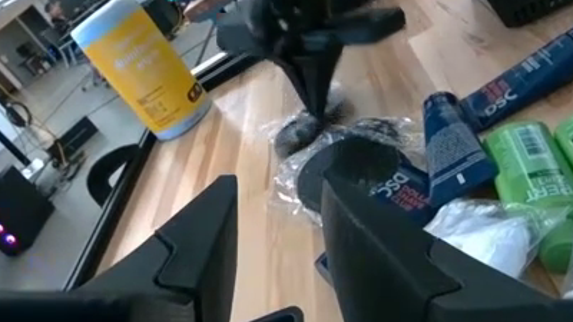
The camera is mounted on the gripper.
Q1. Give me the depth of the green bottle located at 536,183.
A1. The camera is 24.5 centimetres from the green bottle located at 536,183.

Q2. Align with the green bottle located at 536,183: left or right?
A2. The green bottle located at 536,183? right.

